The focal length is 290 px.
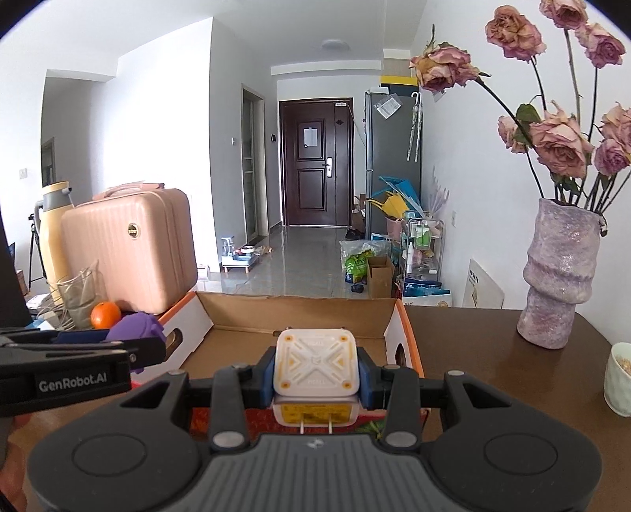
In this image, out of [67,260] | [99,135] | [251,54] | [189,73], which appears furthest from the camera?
[251,54]

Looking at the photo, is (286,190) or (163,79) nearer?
(163,79)

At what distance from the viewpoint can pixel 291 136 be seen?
168.84 inches

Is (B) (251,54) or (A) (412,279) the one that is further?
(B) (251,54)

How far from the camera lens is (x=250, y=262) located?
3.047 metres

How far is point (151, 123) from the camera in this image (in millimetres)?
2345

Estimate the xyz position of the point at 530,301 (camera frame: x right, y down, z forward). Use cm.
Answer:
(36.8, 2.9, 40.9)

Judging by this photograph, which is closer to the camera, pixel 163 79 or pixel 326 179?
pixel 163 79

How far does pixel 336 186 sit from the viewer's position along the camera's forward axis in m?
4.510

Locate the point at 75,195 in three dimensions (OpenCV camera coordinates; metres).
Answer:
(-3.220, -1.181, 2.781)

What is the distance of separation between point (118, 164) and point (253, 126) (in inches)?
75.82

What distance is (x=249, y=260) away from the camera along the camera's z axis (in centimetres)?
297.9

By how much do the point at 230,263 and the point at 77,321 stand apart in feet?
8.402

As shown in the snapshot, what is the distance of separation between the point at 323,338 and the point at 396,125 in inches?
116.43

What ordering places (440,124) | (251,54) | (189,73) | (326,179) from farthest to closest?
(326,179) > (251,54) > (189,73) > (440,124)

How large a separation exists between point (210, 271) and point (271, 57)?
10.338 feet

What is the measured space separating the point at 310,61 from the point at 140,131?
267.6 centimetres

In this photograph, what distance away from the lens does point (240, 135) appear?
3.052 meters

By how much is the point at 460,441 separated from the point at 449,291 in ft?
5.865

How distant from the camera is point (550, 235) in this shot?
33.8 centimetres

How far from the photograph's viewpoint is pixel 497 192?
1.013 m

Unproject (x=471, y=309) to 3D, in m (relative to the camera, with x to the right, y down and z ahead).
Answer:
(0.308, 0.050, 0.525)

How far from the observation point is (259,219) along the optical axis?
4.042 m
